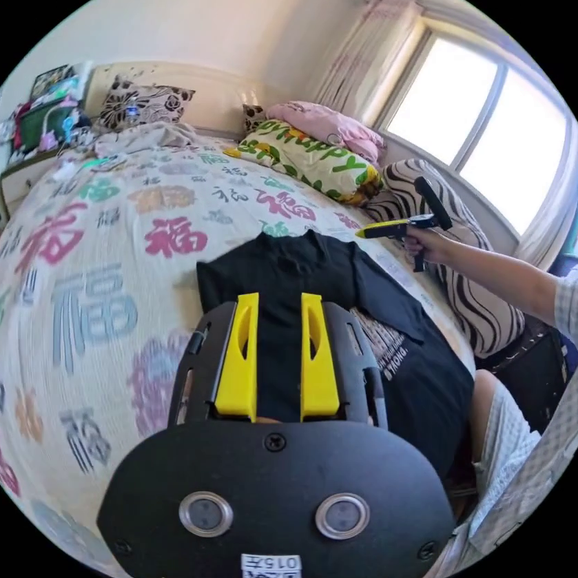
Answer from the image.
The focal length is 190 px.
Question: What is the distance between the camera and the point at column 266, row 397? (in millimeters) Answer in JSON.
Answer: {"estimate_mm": 277}

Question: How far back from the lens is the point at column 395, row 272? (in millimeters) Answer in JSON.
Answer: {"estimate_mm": 808}

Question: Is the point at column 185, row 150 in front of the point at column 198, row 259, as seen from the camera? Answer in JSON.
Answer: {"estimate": false}

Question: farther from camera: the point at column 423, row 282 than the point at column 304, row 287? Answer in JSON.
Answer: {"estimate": true}

